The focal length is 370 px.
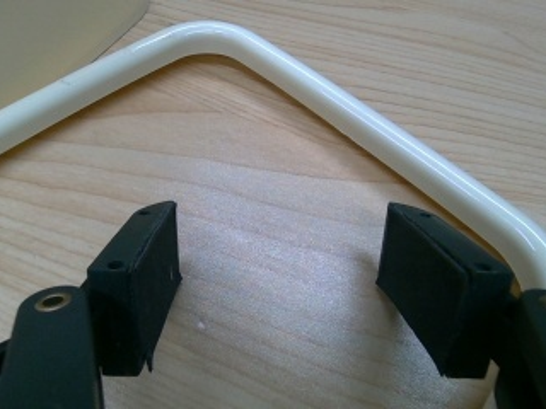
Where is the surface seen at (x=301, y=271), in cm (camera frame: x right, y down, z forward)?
(0.8, 2.0, 11.0)

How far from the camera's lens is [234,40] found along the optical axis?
0.475ft

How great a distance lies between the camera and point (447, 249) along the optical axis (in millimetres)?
72

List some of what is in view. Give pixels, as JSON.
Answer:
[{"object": "white hoop handle", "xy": [365, 111]}]

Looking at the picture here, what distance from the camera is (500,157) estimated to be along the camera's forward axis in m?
0.136

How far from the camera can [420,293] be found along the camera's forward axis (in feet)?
0.254

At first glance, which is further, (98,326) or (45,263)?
(45,263)

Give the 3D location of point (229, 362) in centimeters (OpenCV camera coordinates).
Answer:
(-1.1, 4.1, 9.5)

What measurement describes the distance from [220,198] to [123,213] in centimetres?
3.1

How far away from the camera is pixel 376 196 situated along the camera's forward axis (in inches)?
4.90

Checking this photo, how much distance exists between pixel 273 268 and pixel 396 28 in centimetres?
13.0

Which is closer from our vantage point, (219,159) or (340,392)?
(340,392)

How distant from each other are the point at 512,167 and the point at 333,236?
0.071m

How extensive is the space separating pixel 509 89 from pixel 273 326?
13.5 centimetres

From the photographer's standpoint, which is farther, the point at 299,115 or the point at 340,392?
the point at 299,115

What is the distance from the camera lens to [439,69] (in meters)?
0.159

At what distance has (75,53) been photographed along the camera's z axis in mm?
141

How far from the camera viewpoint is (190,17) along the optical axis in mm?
169
